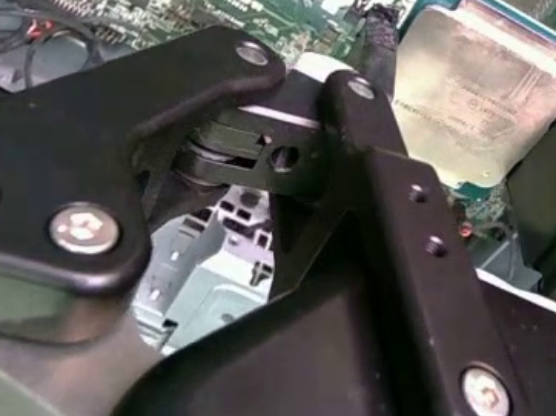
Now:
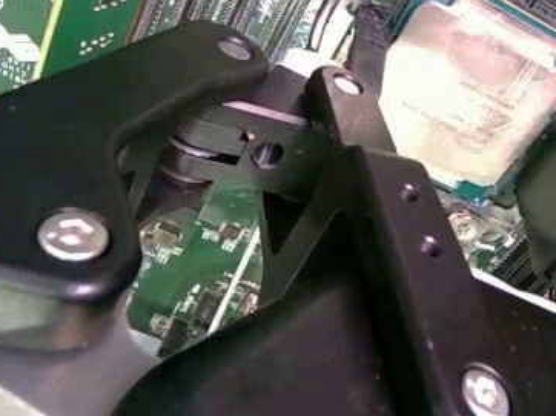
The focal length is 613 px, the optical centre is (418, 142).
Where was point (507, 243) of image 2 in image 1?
hidden
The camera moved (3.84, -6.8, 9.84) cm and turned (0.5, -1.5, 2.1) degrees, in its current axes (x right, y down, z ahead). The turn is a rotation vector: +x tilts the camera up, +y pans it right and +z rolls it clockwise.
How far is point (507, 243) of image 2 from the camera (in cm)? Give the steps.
Match in image 1: hidden, so can't triangulate
Estimated depth ≈ 18.1 cm
